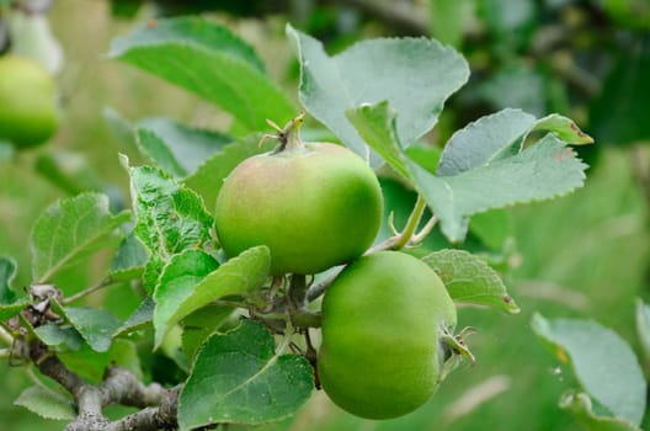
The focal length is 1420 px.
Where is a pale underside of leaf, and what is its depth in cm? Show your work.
Location: (598, 363)
Endpoints: (536, 314), (644, 409)
Size in the image = √((644 − 536)² + (409 − 314)²) = 144 px
Actual size ≈ 6.2 cm
Distance = focal length × actual size ÷ size in the image = 1420 × 6.2 ÷ 144 = 61.1 cm
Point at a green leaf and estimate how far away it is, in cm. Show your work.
Location: (207, 67)
Endpoints: (133, 32), (293, 111)
Size in the image = √((293 − 133)² + (111 − 32)²) = 178 px
Actual size ≈ 7.9 cm
Distance = focal length × actual size ÷ size in the image = 1420 × 7.9 ÷ 178 = 63.0 cm
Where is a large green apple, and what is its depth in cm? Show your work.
Location: (300, 207)
Endpoints: (216, 213), (382, 202)
Size in the image = √((382 − 216)² + (213 − 202)²) = 166 px
Actual size ≈ 5.0 cm
Distance = focal length × actual size ÷ size in the image = 1420 × 5.0 ÷ 166 = 42.8 cm
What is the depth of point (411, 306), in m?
0.426
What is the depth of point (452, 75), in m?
0.504
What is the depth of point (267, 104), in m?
0.627
